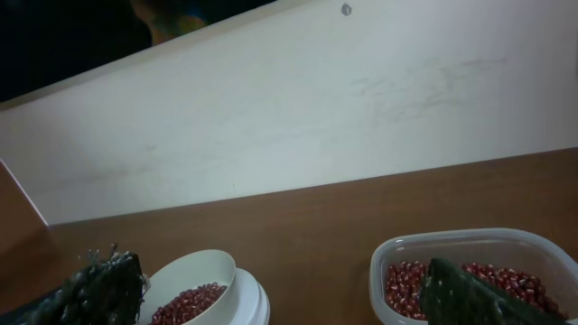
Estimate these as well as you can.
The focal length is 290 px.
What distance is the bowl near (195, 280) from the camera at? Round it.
Around 0.38 m
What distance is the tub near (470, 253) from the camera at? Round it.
Around 0.30 m
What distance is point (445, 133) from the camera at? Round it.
Around 0.57 m
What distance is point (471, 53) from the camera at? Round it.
Around 0.51 m
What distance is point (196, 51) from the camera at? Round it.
Around 0.62 m
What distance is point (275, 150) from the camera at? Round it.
Around 0.66 m
